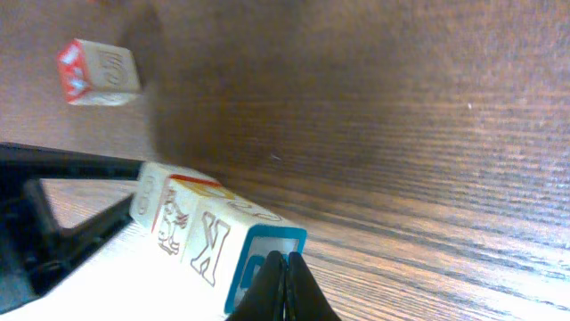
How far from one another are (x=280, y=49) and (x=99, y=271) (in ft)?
0.810

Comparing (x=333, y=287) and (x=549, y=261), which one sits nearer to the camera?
(x=549, y=261)

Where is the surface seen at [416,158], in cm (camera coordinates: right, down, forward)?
(5.1, -0.1, 11.0)

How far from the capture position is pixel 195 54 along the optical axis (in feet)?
0.521

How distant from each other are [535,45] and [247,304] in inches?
4.36

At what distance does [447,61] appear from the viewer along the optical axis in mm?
100

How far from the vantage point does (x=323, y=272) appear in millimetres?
137

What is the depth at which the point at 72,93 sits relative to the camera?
17.1 centimetres

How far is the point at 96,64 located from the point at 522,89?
0.656ft

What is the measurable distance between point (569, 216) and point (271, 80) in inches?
4.70

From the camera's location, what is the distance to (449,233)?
0.352 feet

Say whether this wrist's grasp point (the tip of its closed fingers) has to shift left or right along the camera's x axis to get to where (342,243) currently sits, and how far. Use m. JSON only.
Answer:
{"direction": "right", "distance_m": 0.027}

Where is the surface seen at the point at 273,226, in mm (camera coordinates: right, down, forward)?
(-3, 22, 97)

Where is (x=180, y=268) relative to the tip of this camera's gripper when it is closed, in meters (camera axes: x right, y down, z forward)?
(-0.037, 0.005, 0.010)

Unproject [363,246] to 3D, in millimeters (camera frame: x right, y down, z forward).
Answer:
(35, 38, 125)

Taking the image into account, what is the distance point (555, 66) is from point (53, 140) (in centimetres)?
33.7

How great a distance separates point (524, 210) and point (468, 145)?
0.089 feet

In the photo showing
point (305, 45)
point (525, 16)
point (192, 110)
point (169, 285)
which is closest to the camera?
point (525, 16)

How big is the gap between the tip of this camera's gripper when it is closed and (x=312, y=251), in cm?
4.7

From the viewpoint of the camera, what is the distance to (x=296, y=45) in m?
0.128

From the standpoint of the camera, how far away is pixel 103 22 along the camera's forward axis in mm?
197

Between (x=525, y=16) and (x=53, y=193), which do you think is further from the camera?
(x=53, y=193)

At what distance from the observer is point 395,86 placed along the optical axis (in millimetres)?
110

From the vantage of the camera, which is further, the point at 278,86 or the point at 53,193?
the point at 53,193

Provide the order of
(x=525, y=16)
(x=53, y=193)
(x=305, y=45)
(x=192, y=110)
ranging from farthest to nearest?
1. (x=53, y=193)
2. (x=192, y=110)
3. (x=305, y=45)
4. (x=525, y=16)

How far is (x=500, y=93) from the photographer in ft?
0.307

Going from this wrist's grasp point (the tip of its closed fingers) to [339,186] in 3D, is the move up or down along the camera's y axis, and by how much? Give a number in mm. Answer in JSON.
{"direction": "up", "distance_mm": 23}
